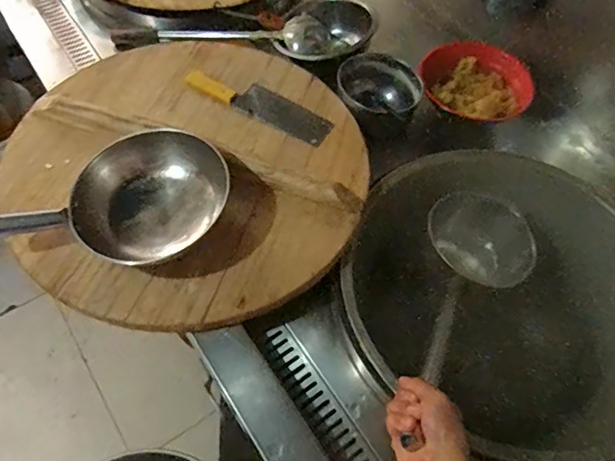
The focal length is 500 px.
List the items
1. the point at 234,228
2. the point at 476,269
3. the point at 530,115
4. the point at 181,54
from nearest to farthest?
the point at 234,228 < the point at 476,269 < the point at 181,54 < the point at 530,115

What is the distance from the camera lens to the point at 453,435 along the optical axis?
47.5 centimetres

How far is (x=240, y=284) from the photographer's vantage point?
0.690m

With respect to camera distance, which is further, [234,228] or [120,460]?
[120,460]

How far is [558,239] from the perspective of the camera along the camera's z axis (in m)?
0.809

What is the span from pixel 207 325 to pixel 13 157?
43.4 centimetres

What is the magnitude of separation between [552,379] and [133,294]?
0.611 metres

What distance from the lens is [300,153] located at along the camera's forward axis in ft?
2.729

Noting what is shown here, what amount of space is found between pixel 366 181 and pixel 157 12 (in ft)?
2.086

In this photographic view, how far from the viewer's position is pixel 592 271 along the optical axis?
769mm

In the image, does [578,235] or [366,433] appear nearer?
[366,433]

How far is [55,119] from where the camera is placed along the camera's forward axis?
0.800 meters

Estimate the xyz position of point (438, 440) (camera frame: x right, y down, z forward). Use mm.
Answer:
(126, 202, 476)

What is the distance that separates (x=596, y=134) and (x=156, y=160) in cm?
85.4

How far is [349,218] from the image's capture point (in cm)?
75.8

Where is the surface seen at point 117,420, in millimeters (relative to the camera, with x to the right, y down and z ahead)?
(-539, 540, 1409)

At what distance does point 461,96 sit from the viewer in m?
0.997

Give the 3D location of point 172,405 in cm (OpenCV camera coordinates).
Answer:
(-38.8, 50.3, 142.5)

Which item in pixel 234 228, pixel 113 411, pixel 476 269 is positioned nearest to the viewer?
pixel 234 228

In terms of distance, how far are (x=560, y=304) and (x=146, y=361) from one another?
1141 millimetres

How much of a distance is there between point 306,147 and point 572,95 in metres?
0.577

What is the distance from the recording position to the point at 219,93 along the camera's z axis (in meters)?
0.887

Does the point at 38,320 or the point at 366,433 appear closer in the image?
the point at 366,433
